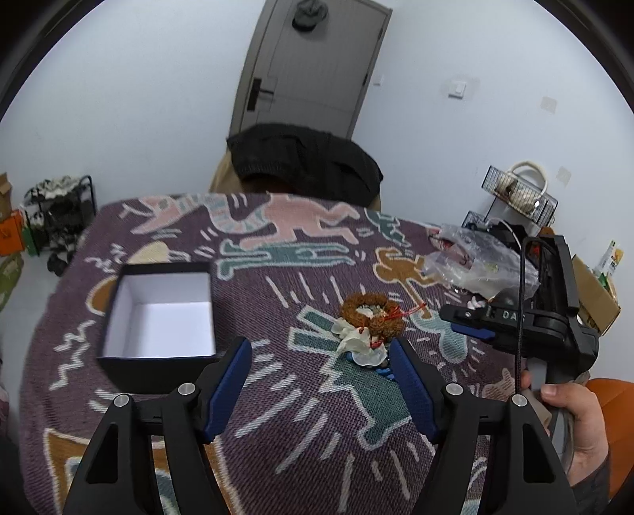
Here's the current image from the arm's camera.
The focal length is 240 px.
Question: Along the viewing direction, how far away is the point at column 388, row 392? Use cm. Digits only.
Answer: 23.3

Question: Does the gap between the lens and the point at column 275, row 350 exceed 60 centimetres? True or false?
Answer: false

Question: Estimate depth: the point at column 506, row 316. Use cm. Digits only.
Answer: 15.9

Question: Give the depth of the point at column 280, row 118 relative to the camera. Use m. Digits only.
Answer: 1.379

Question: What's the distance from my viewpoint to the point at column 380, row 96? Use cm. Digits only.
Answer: 127.8

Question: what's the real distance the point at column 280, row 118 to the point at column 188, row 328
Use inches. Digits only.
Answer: 63.0

